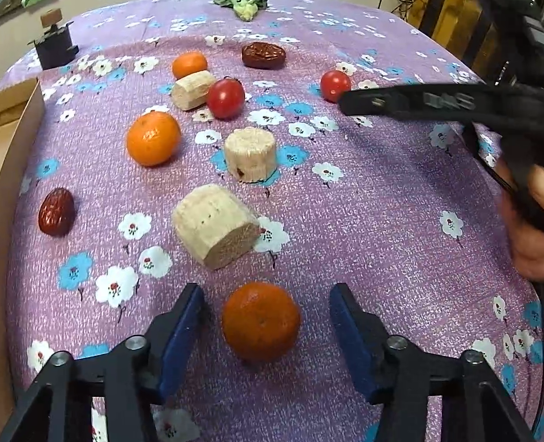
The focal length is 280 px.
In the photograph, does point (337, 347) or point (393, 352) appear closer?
point (393, 352)

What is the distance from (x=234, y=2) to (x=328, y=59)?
298 millimetres

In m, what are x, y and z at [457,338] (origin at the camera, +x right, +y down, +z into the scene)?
(0.103, 0.065, 0.117)

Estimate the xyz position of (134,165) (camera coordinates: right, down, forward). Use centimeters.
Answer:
(-9.1, -3.7, 16.4)

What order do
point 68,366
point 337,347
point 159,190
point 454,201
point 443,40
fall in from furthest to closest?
point 443,40 > point 454,201 > point 159,190 > point 337,347 > point 68,366

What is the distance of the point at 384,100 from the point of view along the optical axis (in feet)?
0.443

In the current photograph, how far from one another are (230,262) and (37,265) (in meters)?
0.117

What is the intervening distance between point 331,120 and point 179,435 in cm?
22.9

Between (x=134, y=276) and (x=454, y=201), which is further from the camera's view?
(x=454, y=201)

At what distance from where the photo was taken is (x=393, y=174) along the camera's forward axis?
184 mm

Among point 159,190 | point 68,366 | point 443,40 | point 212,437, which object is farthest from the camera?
point 443,40

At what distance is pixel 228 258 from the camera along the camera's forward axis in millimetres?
128

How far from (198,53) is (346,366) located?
267 millimetres

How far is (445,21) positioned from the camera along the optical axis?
0.918 meters

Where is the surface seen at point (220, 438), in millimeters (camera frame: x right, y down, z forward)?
(-20, 89, 85)

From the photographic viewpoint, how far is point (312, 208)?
159mm

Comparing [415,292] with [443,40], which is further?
[443,40]

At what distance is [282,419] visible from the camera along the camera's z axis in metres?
0.094

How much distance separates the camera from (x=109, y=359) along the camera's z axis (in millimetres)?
64

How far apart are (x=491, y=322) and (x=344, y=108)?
17.0cm

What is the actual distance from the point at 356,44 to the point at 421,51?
0.179 meters

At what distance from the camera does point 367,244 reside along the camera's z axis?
149 millimetres

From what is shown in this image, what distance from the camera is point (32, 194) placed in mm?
142
